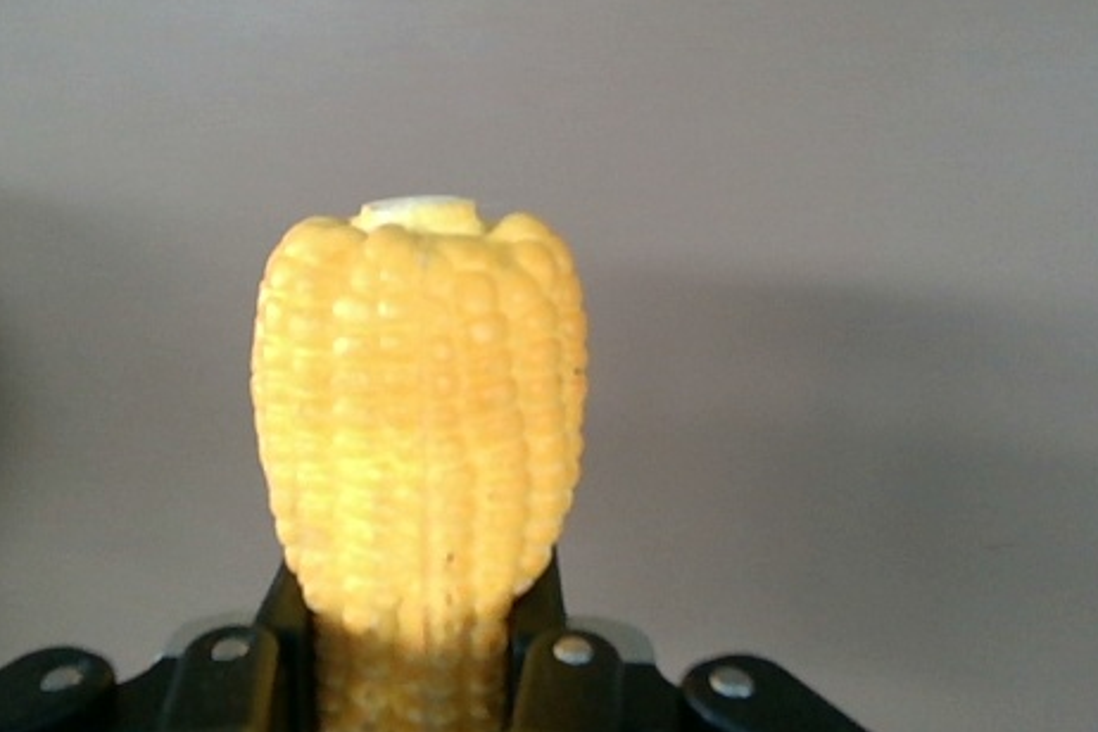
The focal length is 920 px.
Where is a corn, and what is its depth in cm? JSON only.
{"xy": [419, 338], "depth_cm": 12.0}
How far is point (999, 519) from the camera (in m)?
0.41
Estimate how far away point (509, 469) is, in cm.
12.4
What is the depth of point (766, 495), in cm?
42.0
